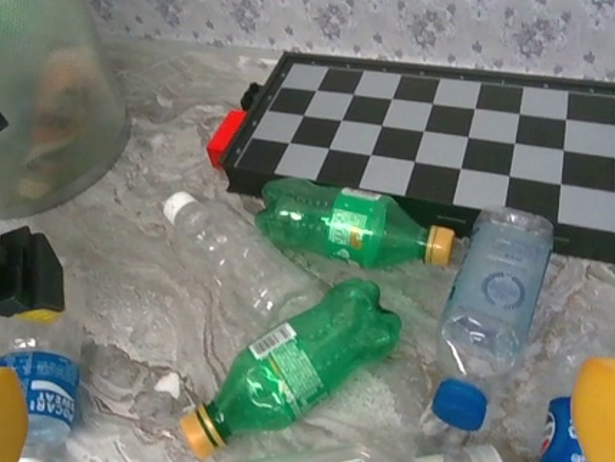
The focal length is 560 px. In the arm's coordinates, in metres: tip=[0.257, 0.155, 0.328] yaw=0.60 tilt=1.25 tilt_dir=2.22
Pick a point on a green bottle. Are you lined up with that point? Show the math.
Green bottle: at (298, 363)
Spot straight below the gripper: below the picture
Error right in the picture ≈ -0.038 m
Error up in the picture ≈ 0.136 m
Picture right, in the arm's axes = (cos(yaw), sin(yaw)) = (cos(0.60), sin(0.60)) = (0.825, 0.565)
Picture up, in the arm's axes = (-sin(yaw), cos(yaw)) = (-0.565, 0.825)
Move = error right · picture right + error up · picture up = -0.038 · (0.825, 0.565) + 0.136 · (-0.565, 0.825) = (-0.108, 0.091) m
Target = tip + move = (0.257, 0.155) + (-0.108, 0.091) = (0.149, 0.246) m
Length of the move = √((-0.108)² + 0.091²) = 0.141 m
Lined up (within 0.02 m)? 0.141 ≥ 0.02, so no
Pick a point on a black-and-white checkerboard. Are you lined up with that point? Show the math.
Black-and-white checkerboard: at (458, 142)
Spot straight below the gripper: below the picture
Error right in the picture ≈ 0.108 m
Error up in the picture ≈ 0.338 m
Picture right, in the arm's axes = (cos(yaw), sin(yaw)) = (cos(0.60), sin(0.60)) = (0.825, 0.565)
Picture up, in the arm's axes = (-sin(yaw), cos(yaw)) = (-0.565, 0.825)
Move = error right · picture right + error up · picture up = 0.108 · (0.825, 0.565) + 0.338 · (-0.565, 0.825) = (-0.102, 0.340) m
Target = tip + move = (0.257, 0.155) + (-0.102, 0.340) = (0.155, 0.495) m
Length of the move = √((-0.102)² + 0.340²) = 0.355 m
Lined up (within 0.02 m)? 0.355 ≥ 0.02, so no
